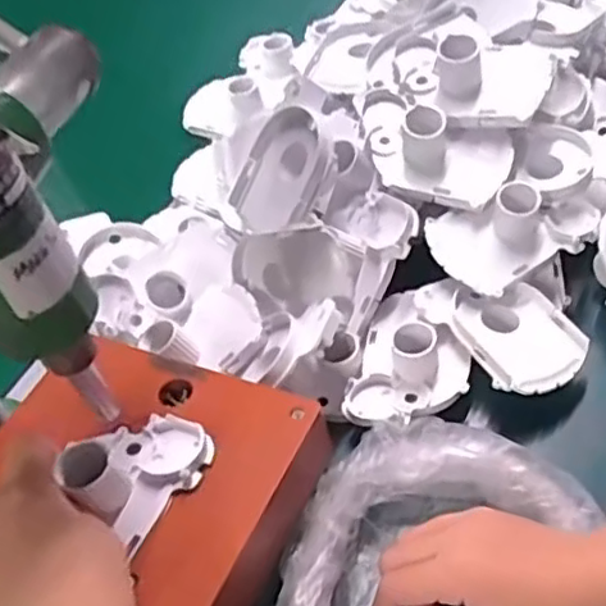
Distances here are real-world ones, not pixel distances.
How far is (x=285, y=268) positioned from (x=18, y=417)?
169 millimetres

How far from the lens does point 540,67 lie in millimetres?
499

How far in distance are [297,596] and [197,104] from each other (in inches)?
17.74

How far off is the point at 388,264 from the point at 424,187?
5.8cm

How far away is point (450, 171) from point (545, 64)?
0.095 metres

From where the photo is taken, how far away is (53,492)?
0.319m

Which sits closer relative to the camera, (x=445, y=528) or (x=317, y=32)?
(x=445, y=528)

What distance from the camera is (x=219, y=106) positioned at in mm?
659

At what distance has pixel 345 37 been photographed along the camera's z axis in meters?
0.615

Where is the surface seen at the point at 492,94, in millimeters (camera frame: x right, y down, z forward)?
(120, -129, 488)

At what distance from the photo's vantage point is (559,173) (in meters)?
0.489

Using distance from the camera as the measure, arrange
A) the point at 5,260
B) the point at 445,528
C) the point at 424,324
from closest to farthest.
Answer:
the point at 5,260 < the point at 445,528 < the point at 424,324

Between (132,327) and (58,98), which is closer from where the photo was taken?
(58,98)

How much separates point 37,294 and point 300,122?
0.246 meters

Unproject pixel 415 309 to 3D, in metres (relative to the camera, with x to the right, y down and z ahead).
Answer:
(0.069, 0.004, 0.462)

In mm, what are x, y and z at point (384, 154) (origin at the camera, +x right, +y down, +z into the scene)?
(54, -93, 502)

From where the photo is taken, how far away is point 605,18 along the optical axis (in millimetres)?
575

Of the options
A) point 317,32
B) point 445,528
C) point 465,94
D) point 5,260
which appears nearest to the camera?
point 5,260

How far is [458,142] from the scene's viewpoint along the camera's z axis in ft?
1.621

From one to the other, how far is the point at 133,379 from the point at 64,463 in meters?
0.067

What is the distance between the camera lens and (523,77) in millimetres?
494

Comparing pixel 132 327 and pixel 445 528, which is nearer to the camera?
pixel 445 528

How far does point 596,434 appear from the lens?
413 millimetres
